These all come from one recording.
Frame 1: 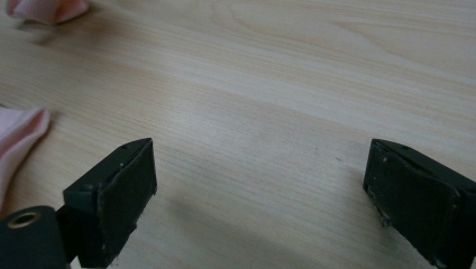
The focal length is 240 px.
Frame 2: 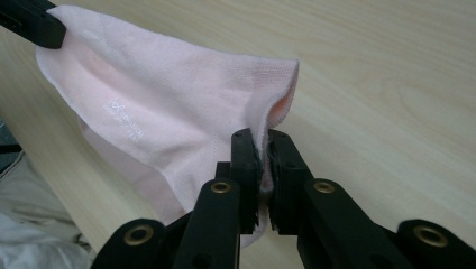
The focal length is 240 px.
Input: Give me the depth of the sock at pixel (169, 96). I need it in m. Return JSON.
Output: {"answer_m": 0.117}
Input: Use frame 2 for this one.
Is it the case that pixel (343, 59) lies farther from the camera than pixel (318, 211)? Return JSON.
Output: {"answer": true}
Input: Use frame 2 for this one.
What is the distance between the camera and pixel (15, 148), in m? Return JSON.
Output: {"answer_m": 0.281}
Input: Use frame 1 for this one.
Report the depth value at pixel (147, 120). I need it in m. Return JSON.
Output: {"answer_m": 0.130}
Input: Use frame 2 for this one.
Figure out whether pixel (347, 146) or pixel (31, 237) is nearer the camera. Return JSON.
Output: {"answer": "pixel (347, 146)"}
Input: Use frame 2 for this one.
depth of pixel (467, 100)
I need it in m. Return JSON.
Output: {"answer_m": 0.188}
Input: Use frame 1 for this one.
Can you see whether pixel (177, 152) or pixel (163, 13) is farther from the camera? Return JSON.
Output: {"answer": "pixel (163, 13)"}
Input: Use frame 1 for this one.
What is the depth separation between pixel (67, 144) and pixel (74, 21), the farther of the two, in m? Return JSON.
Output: {"answer_m": 0.054}
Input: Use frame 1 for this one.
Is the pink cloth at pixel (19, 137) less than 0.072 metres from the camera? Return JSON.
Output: {"answer": false}
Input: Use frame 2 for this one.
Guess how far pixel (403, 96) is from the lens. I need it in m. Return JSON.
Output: {"answer_m": 0.197}
